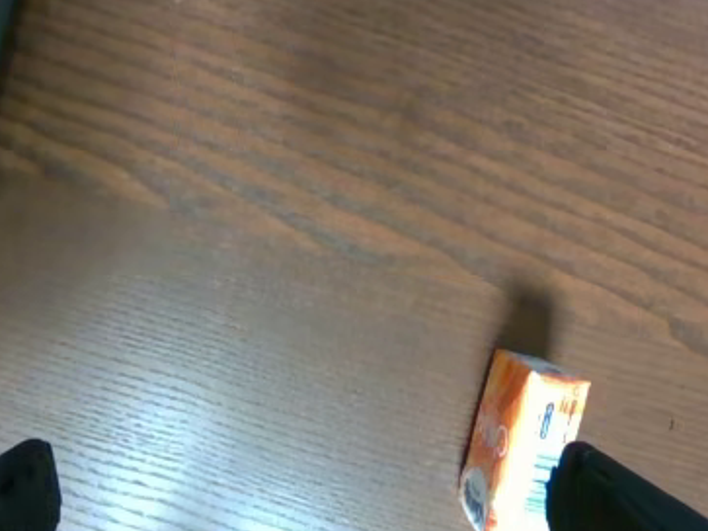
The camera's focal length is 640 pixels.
Q1. Next, the distance between the spot at (119,118) and the spot at (496,512). I need it in centimetres.
A1. 23.1

Q2. 10 cm: is the spot at (496,512) farther than that from the camera? Reply YES or NO.
A2. YES

Q3. Report the depth value at the spot at (225,440). I need it in centimetres.
A3. 29.2

Q4. Find the depth of the spot at (488,118). I need it in centimetres.
A4. 29.7

Q5. How far away does the spot at (601,414) sit from the point where this was shot in centimetres?
A5. 31.0

Q6. Estimate depth: the spot at (590,414). I need it in centimetres.
A6. 30.9

Q7. I'd like the distance from the camera to the spot at (119,118). I need it in centimetres.
A7. 27.9

